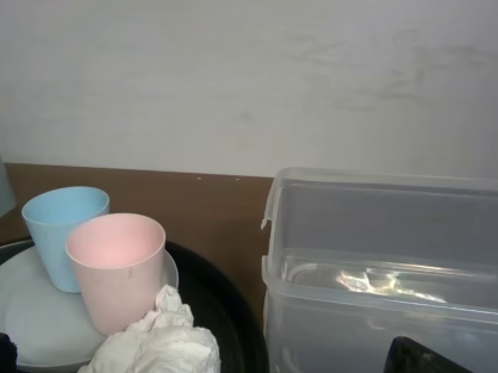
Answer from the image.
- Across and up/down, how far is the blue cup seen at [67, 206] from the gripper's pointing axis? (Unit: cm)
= 13.3 left; 8.4 down
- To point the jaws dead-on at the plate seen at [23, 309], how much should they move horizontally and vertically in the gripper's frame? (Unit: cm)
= 16.4 left; 15.9 down
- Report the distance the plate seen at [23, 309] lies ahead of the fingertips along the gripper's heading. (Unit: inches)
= 8.5
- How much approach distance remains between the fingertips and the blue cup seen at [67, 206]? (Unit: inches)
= 11.2
